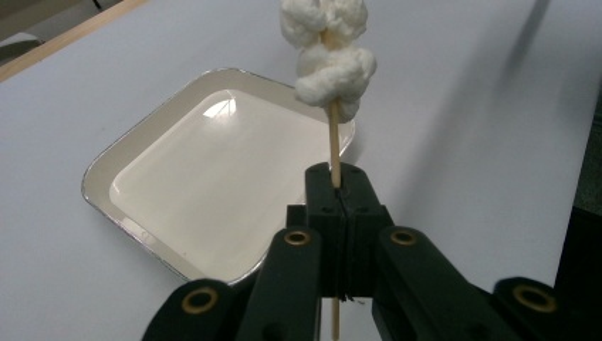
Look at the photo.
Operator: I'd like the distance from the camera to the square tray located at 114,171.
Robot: Approx. 22.5cm.
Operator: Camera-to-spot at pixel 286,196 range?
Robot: Approx. 20.1cm.
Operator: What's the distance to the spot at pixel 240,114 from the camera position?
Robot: Approx. 25.3cm.
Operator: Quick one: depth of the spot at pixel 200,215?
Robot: Approx. 19.9cm.
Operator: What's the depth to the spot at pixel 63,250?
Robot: Approx. 19.7cm.
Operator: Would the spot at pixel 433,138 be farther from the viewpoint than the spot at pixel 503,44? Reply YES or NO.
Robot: NO.
